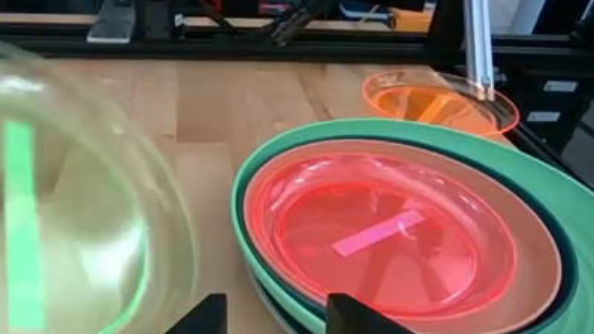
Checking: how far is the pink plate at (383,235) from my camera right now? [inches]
approximately 13.0 inches
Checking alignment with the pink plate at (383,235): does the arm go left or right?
right
